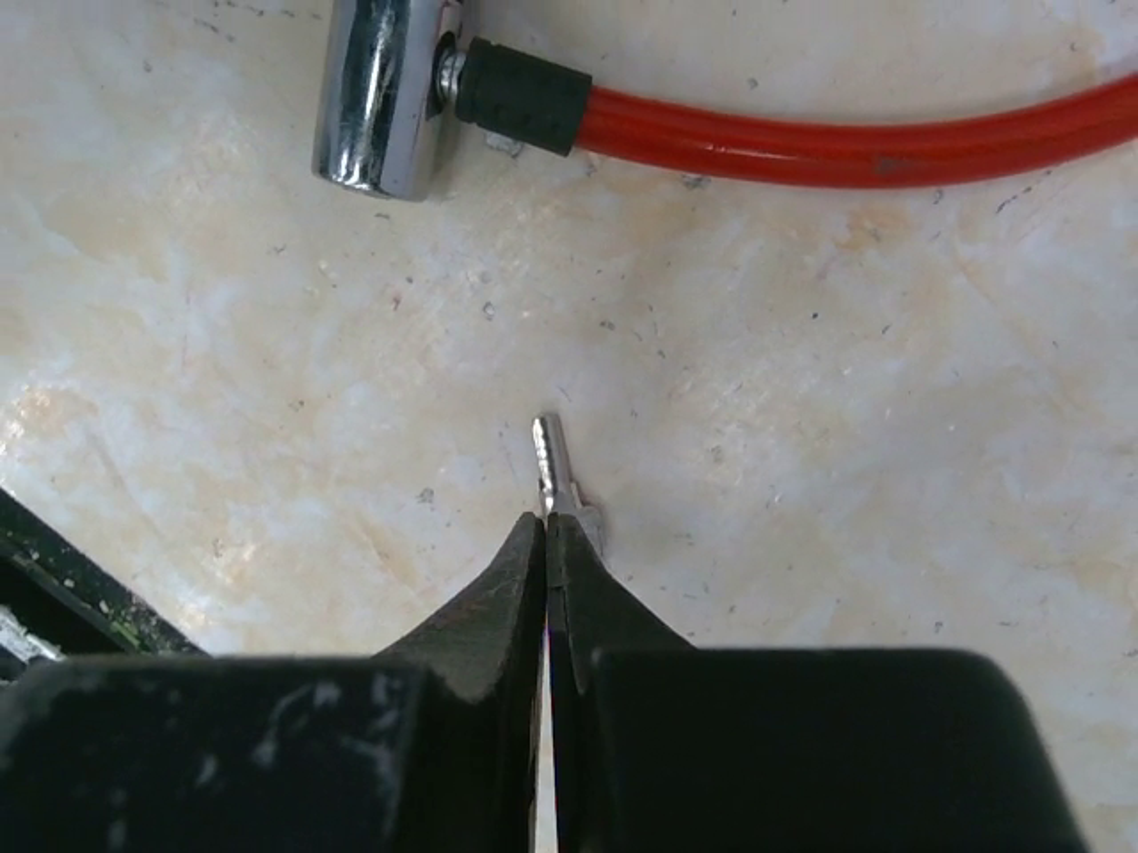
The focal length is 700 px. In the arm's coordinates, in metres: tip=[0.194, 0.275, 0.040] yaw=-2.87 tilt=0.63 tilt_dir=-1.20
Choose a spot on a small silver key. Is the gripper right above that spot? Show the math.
Small silver key: pixel (553, 462)
Where the gripper would land: (561, 482)
Offset right in the image ≈ -0.003 m
Offset up in the image ≈ 0.005 m
Image right, in the arm's axes = (cos(yaw), sin(yaw)) = (cos(-2.87), sin(-2.87)) = (-0.963, -0.268)
Image up, in the arm's axes = (-sin(yaw), cos(yaw)) = (0.268, -0.963)
Move = offset right * image right + offset up * image up = -0.003 * (-0.963, -0.268) + 0.005 * (0.268, -0.963) = (0.004, -0.004) m
Goal = tip + move = (0.194, 0.275) + (0.004, -0.004) = (0.198, 0.271) m
Length of the move = sqrt(0.004^2 + (-0.004)^2) = 0.006 m
Lined up (within 0.02 m)? 0.006 < 0.02, so yes
